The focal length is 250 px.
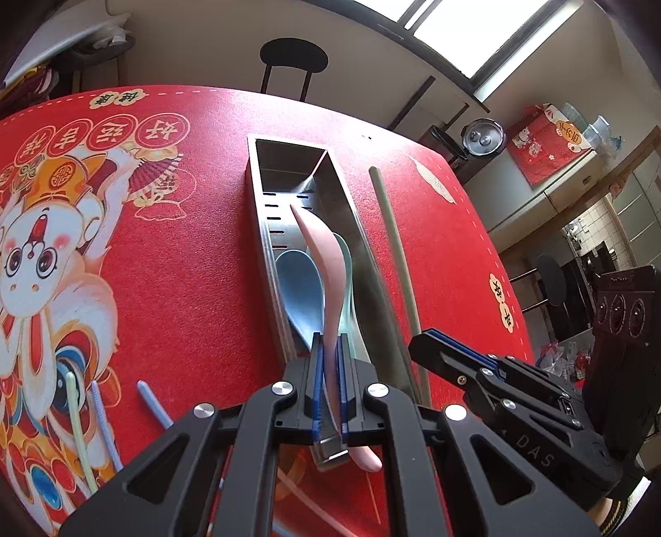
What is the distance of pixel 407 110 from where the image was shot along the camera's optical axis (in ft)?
3.750

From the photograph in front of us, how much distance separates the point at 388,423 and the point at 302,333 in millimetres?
129

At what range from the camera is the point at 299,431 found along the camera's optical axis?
65 millimetres

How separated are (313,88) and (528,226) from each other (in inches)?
67.65

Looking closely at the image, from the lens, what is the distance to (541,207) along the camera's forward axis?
1197 millimetres

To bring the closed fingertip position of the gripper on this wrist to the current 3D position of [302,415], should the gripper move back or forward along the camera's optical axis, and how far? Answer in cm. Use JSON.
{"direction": "back", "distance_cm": 5.9}

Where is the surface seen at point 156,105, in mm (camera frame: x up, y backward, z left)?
(235, -232, 238)

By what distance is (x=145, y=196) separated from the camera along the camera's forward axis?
0.601ft

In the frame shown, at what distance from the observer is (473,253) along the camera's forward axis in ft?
1.320

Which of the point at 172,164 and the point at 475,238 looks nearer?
the point at 172,164

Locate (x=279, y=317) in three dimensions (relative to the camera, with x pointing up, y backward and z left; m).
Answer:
(-0.027, -0.155, 0.030)

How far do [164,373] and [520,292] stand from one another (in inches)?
123.36

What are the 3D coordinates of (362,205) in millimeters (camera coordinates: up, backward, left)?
(87, -309, -43)

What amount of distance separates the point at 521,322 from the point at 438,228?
0.272 m

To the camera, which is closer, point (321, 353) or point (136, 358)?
point (321, 353)

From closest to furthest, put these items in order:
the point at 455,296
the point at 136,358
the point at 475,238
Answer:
the point at 136,358 → the point at 455,296 → the point at 475,238

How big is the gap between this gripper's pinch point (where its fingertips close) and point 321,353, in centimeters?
2.6

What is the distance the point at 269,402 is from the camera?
0.071 metres

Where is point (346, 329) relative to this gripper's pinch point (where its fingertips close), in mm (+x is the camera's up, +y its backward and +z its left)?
(-6, -60, -14)

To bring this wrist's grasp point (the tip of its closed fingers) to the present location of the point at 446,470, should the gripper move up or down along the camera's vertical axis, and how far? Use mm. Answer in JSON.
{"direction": "down", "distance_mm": 22}

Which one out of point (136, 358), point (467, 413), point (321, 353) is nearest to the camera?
point (467, 413)

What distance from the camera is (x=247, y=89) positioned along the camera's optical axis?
2.824 ft

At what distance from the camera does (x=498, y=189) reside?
4.619 ft

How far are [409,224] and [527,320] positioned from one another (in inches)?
108.27

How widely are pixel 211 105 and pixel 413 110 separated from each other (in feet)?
4.204

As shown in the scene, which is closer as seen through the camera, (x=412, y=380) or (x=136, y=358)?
(x=136, y=358)

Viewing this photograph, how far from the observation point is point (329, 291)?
119mm
